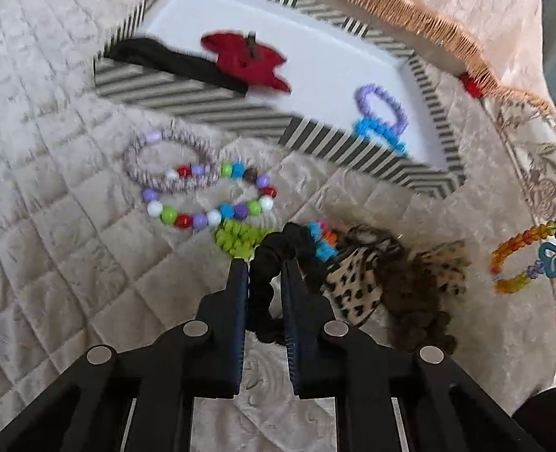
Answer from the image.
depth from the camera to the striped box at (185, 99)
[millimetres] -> The depth is 195 millimetres.
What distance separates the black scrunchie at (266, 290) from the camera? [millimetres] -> Estimated at 124 millimetres.
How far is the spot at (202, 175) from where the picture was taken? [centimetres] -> Looks like 19.4 centimetres.
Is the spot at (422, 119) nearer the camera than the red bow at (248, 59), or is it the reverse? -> The red bow at (248, 59) is the nearer one.
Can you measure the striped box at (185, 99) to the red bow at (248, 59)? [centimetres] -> About 6.7 centimetres, straight-line.
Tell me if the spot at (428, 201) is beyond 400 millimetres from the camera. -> no
